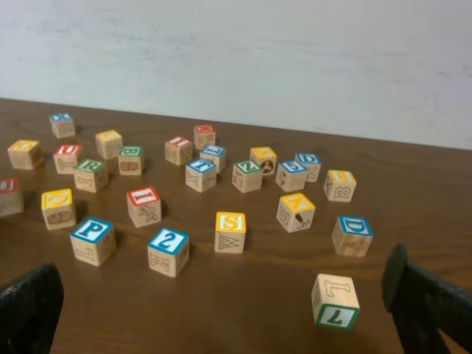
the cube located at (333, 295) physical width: 3.6cm
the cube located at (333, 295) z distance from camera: 25.8cm
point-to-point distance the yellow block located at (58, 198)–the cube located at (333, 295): 28.7cm
